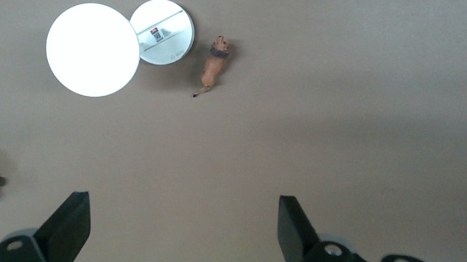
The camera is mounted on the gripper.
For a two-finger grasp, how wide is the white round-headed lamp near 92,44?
11.5 cm

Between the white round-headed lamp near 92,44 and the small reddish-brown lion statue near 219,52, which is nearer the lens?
the white round-headed lamp

